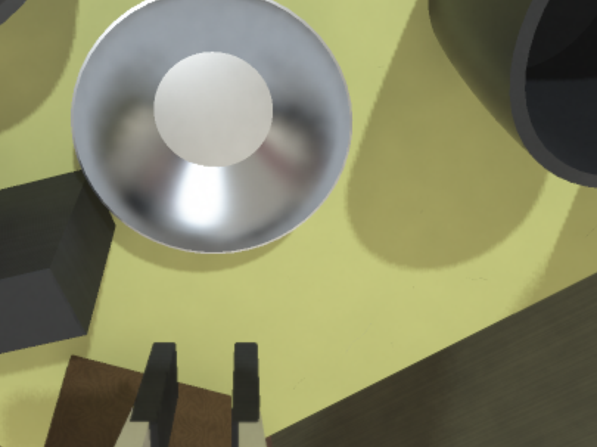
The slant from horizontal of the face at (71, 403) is 90 deg.
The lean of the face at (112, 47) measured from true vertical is 38 deg.
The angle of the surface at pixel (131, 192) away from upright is 43 deg.
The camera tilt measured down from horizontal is 57 deg.
